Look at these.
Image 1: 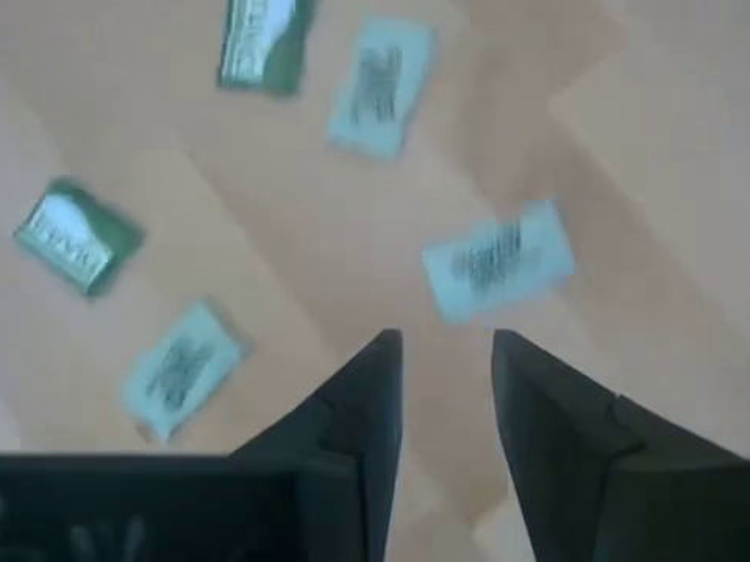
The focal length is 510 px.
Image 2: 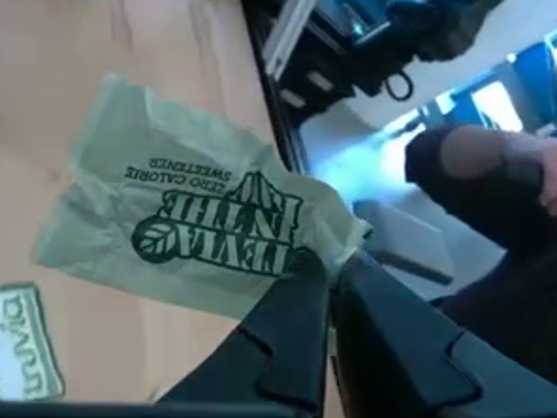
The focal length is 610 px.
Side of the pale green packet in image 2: left.
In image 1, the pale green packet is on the left.
